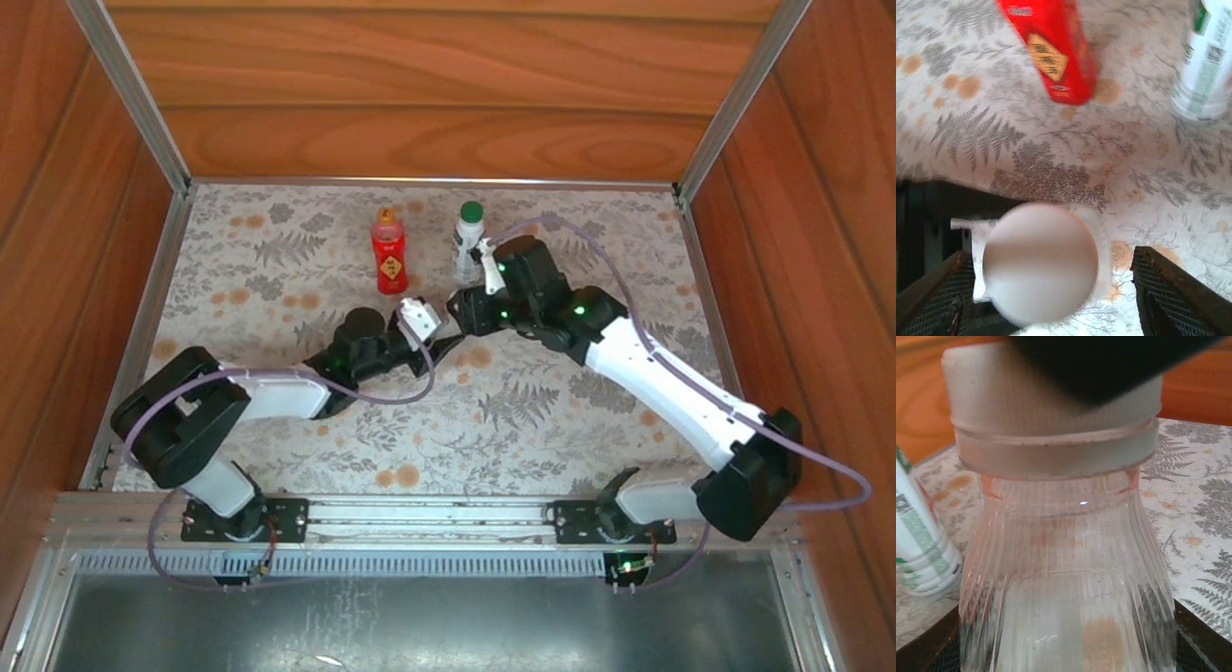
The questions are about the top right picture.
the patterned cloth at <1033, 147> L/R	left
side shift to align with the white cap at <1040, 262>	left by 0.004 m
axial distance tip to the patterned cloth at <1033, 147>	0.267 m
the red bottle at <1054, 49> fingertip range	0.222 m
